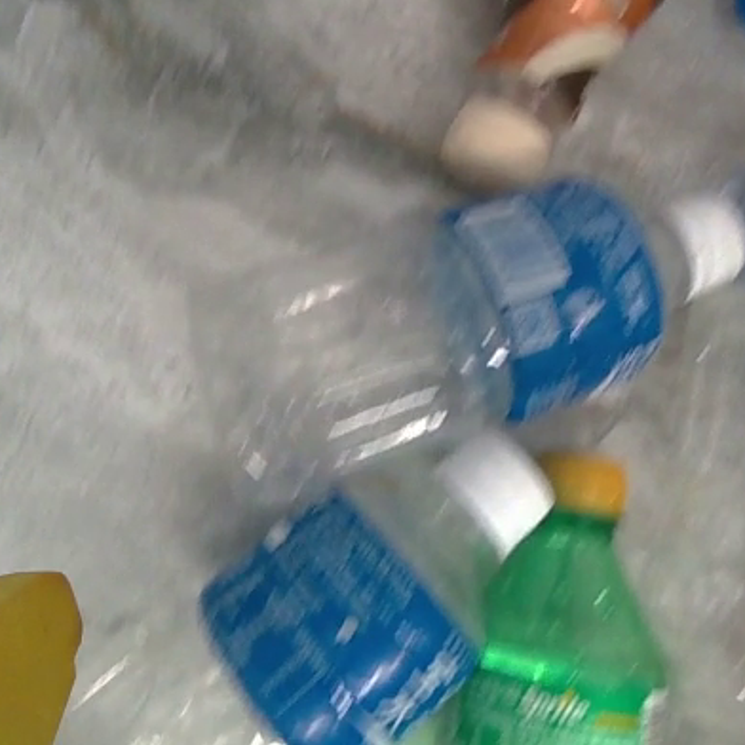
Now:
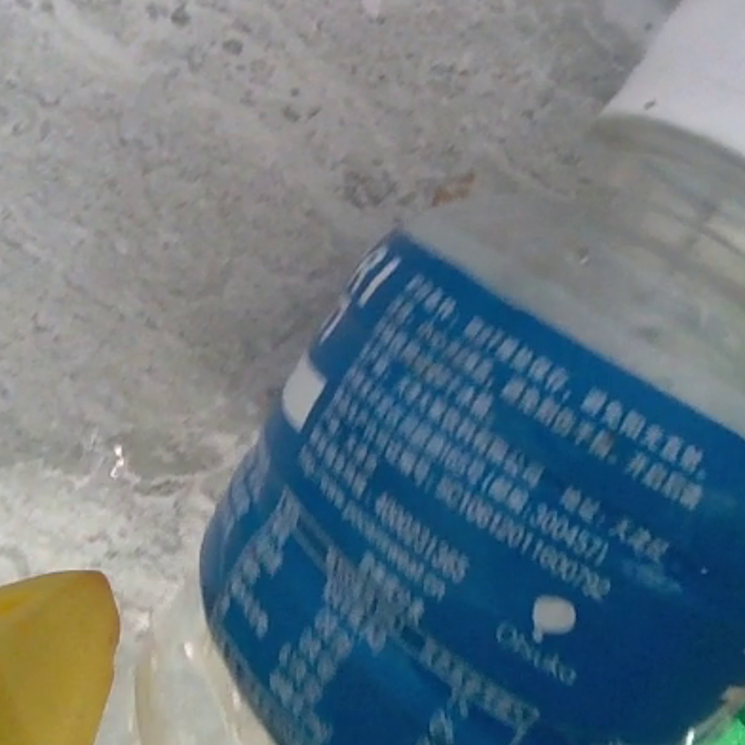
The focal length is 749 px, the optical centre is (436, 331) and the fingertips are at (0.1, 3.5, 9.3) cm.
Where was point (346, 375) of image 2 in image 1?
[298, 535]
